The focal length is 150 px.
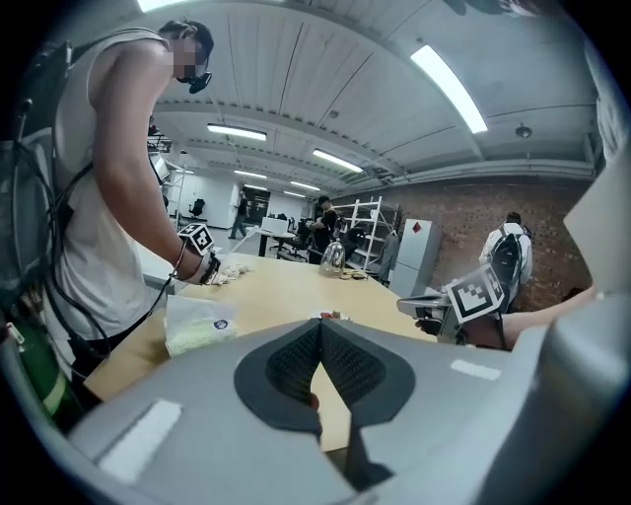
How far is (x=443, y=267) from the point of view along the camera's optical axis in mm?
2239

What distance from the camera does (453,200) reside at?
2.136m

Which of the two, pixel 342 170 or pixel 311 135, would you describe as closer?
pixel 311 135

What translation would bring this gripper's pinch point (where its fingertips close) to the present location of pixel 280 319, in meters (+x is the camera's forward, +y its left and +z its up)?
(0.303, 0.118, -0.158)

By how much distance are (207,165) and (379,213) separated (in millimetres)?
6019

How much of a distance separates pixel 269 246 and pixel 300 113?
364.0 cm

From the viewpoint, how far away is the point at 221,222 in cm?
513.4

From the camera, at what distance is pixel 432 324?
214 millimetres

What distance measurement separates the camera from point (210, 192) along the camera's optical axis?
479.0cm

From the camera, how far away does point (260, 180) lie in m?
4.813

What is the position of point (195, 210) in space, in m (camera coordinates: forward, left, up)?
(4.739, 4.714, 1.472)

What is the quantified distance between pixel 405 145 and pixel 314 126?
68.12 inches

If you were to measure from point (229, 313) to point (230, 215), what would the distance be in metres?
6.211

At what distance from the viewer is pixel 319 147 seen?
3089mm

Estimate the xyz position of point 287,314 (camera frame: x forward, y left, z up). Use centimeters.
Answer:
(44.6, 9.5, -20.9)

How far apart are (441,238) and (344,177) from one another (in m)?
3.190

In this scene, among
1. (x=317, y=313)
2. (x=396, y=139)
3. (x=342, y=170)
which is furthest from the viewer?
(x=342, y=170)

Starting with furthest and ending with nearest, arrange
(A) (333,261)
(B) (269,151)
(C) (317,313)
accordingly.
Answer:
1. (B) (269,151)
2. (A) (333,261)
3. (C) (317,313)

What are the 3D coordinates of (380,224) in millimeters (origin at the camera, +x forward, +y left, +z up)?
(3584, -1587, 612)

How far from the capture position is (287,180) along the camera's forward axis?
4.942 m

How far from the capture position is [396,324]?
48.9cm

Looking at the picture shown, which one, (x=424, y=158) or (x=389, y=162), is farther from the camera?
(x=389, y=162)

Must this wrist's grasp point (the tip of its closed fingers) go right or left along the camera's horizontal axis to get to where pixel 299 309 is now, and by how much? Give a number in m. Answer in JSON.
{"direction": "left", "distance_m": 0.071}

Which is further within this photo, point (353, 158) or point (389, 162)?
point (353, 158)

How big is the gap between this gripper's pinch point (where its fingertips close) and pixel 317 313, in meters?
0.387

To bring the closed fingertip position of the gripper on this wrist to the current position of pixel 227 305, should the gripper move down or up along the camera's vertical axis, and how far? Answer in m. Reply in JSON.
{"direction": "down", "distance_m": 0.051}

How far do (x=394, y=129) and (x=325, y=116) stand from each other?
45.50 inches
